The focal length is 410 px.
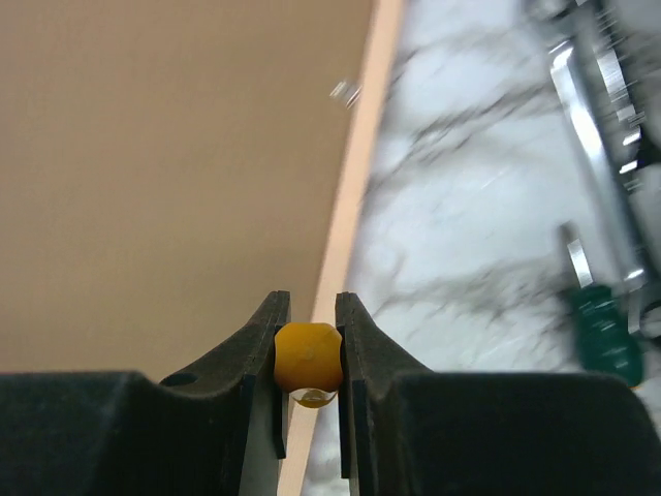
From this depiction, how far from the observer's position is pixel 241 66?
0.26m

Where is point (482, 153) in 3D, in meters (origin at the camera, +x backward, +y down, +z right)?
(-0.250, -0.060, 0.092)

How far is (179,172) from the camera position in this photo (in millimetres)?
265

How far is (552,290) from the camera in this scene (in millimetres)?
249

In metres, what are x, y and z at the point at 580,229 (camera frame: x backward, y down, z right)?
(-0.245, -0.012, 0.151)

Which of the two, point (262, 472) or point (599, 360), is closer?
point (262, 472)

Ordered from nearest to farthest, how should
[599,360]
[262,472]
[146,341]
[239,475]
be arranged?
[239,475] → [262,472] → [599,360] → [146,341]

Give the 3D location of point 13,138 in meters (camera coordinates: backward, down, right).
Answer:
(-0.277, -0.077, -0.221)

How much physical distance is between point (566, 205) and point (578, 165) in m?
0.02

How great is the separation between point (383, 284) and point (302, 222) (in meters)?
0.07

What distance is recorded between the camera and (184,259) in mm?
268

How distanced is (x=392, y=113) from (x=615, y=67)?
13.1 centimetres

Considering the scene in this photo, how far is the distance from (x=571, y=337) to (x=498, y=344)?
0.146 ft

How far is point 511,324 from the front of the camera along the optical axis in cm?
25.4

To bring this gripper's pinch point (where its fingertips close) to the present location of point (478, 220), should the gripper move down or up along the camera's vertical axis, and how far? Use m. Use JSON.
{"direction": "up", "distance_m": 0.038}

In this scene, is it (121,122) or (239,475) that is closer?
(239,475)

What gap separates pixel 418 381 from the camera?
38mm

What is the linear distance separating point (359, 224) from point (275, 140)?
0.250ft

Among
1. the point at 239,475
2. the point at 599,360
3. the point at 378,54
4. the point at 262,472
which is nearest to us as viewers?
the point at 239,475

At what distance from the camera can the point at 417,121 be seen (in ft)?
0.83

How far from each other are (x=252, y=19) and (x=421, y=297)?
20.6 cm

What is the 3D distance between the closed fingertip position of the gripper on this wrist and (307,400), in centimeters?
4.8

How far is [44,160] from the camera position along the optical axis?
10.85 inches

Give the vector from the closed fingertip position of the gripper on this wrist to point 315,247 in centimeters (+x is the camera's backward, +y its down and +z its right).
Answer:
(-11.1, -2.1, -0.5)

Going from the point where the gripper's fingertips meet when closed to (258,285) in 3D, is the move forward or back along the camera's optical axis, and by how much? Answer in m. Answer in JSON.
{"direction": "forward", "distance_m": 0.115}

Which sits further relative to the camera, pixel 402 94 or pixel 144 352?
pixel 144 352

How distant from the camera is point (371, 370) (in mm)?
79
